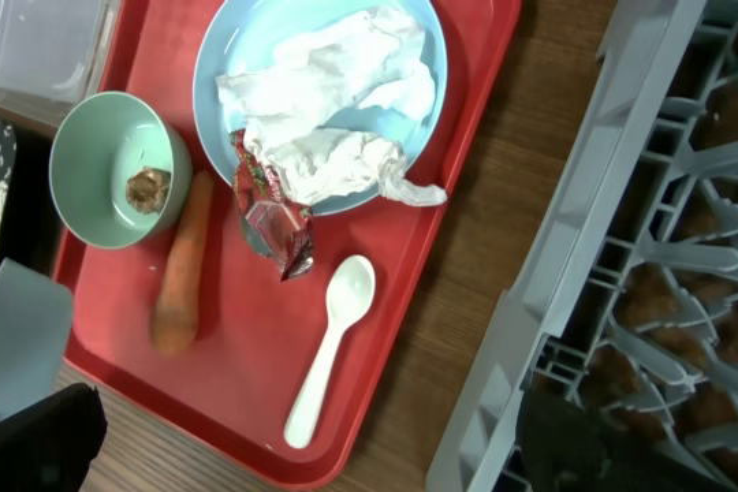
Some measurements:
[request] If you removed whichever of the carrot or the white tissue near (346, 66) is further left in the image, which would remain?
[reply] the white tissue
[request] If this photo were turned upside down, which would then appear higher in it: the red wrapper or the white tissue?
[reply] the red wrapper
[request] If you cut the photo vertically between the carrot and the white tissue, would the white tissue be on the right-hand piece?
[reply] yes
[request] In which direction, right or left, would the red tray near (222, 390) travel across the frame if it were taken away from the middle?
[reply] left
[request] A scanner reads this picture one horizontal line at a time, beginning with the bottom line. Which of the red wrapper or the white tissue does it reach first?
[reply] the red wrapper
